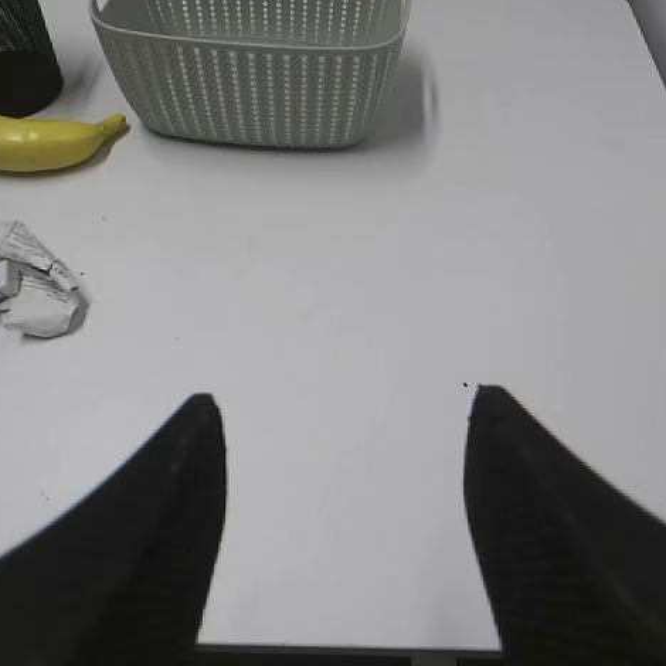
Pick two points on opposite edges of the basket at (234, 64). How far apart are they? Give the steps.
Real size ≈ 18.2 cm
Opposite edges: (111, 67), (394, 67)
Size in the image = 394 − 111 = 283 px
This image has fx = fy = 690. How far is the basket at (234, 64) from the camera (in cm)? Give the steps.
Distance = focal length × real size ÷ size in the image = 690 × 18.2 ÷ 283 = 44.4 cm
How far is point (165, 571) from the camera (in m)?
0.085
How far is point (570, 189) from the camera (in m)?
0.484
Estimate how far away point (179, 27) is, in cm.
55.3
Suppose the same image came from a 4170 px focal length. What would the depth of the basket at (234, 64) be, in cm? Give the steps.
Distance = focal length × real size ÷ size in the image = 4170 × 18.2 ÷ 283 = 268.2 cm
